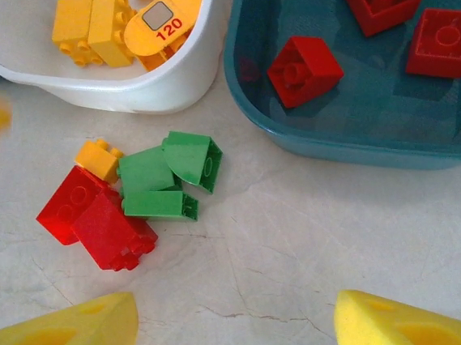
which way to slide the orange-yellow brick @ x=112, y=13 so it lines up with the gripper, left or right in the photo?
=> right
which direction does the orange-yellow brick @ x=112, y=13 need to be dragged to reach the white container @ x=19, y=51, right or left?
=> left
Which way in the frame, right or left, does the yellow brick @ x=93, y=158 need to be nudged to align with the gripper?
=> right
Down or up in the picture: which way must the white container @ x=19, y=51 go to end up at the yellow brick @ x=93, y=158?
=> down
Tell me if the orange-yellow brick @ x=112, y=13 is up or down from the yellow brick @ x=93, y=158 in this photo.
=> up
